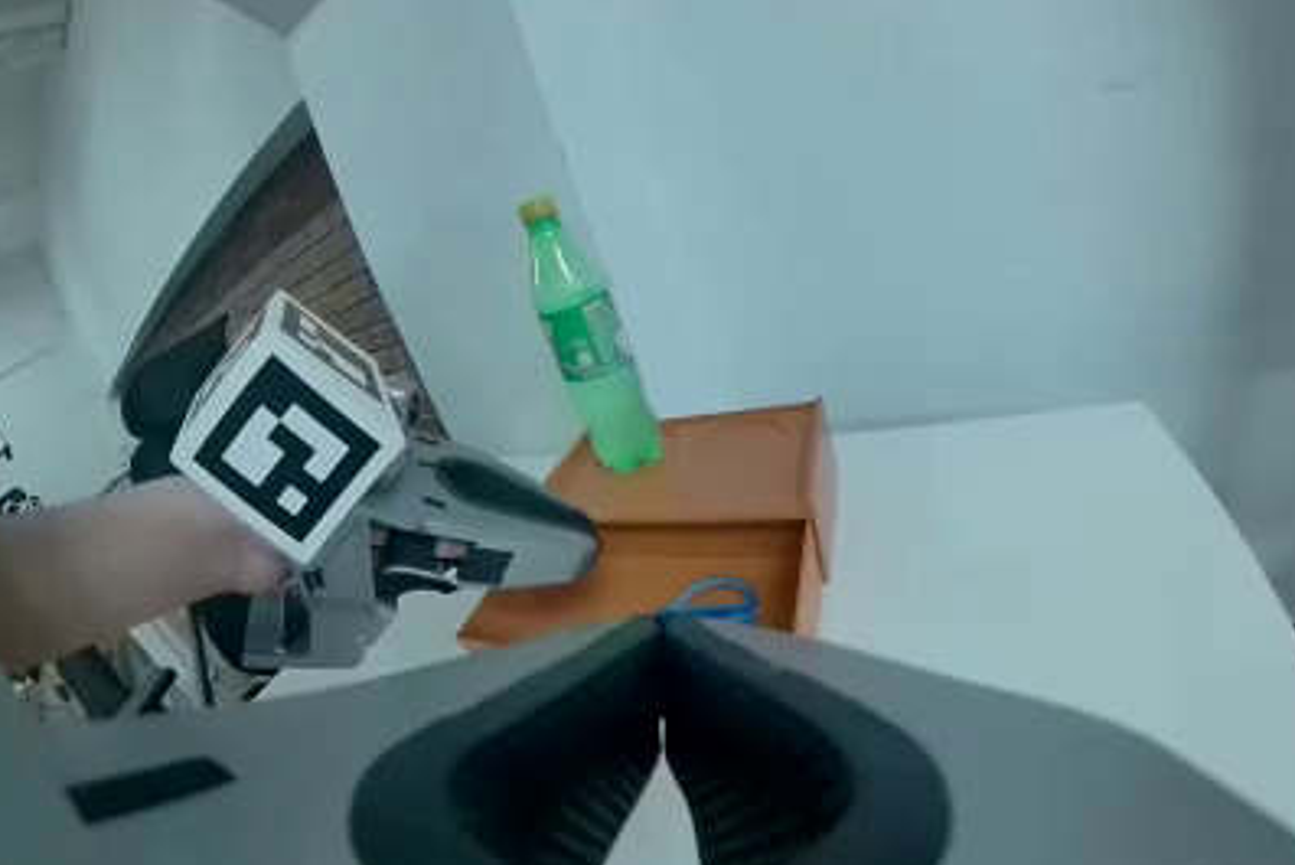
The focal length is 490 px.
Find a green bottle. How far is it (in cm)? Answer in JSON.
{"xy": [575, 305], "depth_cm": 36.6}
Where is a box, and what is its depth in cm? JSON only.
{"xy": [742, 494], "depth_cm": 34.9}
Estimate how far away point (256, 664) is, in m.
0.170
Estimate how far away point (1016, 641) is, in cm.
23.5
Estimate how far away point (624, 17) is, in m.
0.543
